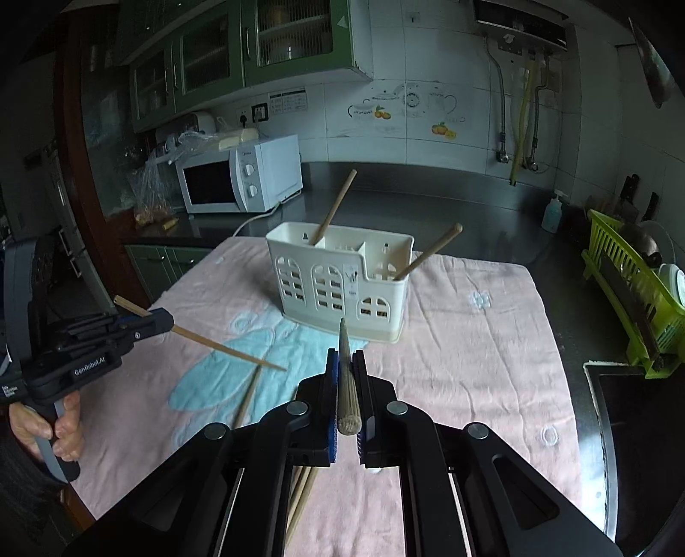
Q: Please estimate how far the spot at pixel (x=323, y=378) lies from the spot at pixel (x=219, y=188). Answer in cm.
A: 96.7
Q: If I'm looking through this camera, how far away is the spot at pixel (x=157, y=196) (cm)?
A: 94.9
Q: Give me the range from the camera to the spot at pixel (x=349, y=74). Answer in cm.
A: 65.3
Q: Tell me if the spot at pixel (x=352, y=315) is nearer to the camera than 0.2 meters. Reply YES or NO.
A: NO
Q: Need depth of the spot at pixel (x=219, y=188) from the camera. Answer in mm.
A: 851
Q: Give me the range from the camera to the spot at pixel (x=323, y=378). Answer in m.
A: 0.100
